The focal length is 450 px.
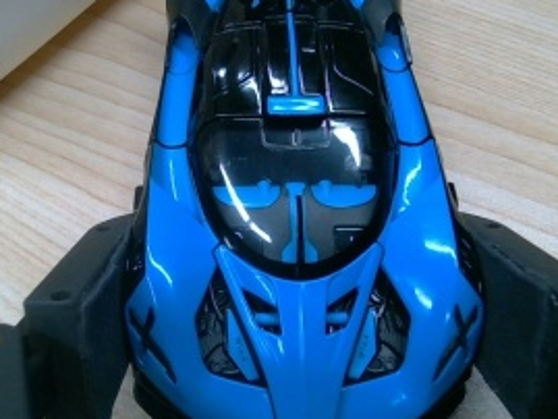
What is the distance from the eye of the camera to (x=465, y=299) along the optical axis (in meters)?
0.07

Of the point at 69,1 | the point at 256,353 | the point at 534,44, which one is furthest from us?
the point at 534,44

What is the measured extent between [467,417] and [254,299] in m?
0.06

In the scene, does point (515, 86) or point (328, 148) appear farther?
point (515, 86)

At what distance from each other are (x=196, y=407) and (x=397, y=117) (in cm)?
6.0

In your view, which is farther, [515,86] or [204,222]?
[515,86]

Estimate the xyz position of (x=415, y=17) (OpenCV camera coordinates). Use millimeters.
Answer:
(48, -68, 161)

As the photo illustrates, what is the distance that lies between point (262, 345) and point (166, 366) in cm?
1.5

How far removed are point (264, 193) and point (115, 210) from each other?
2.32 inches

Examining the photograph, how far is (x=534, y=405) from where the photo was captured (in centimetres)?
6.8

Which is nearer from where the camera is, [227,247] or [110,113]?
[227,247]

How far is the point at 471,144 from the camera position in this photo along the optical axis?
0.13 metres

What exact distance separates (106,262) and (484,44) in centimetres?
14.3

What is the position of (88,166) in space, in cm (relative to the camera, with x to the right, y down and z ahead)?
(-5.4, -1.2, 12.4)

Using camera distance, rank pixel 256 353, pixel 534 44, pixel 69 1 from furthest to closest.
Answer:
pixel 534 44
pixel 69 1
pixel 256 353

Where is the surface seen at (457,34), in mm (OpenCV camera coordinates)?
(61, -60, 158)

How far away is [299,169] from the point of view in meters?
0.08

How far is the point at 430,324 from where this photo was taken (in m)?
0.07

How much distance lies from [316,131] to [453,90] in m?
0.08

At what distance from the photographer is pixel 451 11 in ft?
0.54

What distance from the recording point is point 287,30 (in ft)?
0.28

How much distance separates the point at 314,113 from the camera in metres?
0.08

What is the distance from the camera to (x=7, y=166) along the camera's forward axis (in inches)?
4.86
